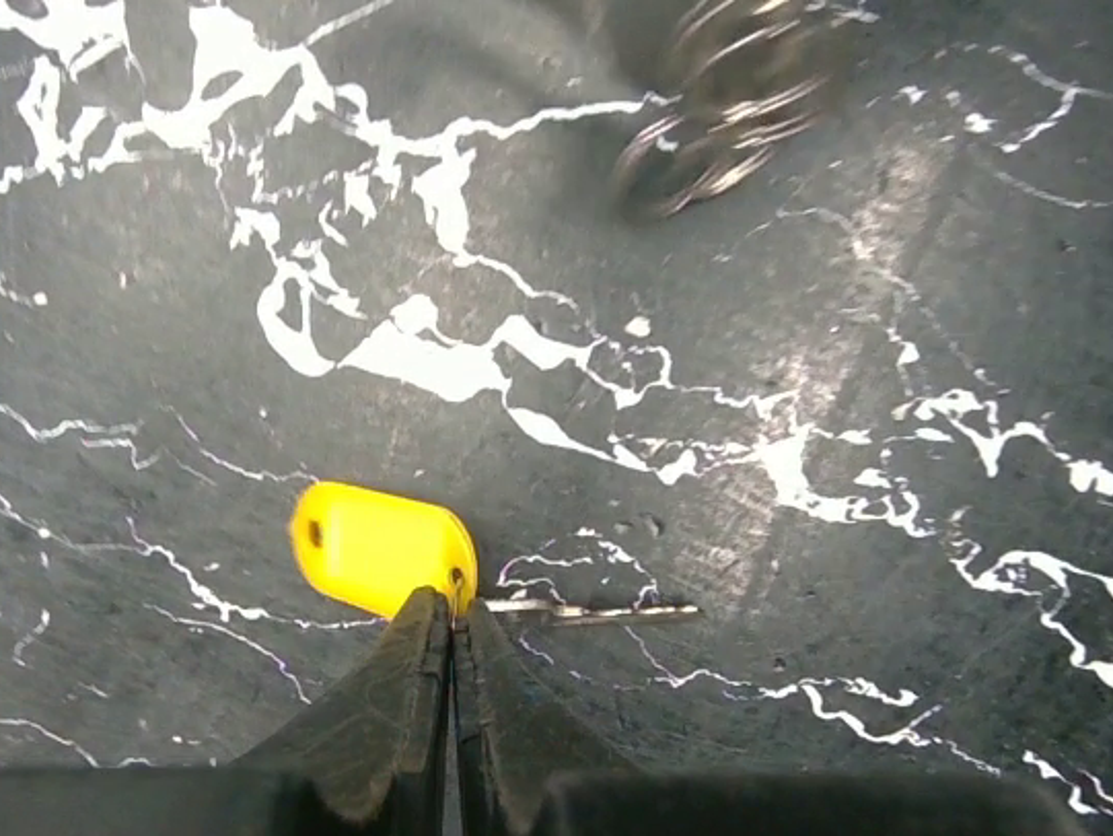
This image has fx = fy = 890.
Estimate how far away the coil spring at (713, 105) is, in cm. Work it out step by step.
True span ≈ 2.6 cm
Edges: (662, 83), (787, 137)
Span in the image = √((787 − 662)² + (137 − 83)²) = 136 px
Distance = focal length × true span / span in the image = 890 × 2.6 / 136 = 17.0 cm
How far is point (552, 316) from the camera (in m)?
0.173
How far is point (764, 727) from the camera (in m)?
0.176
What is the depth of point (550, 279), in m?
0.173
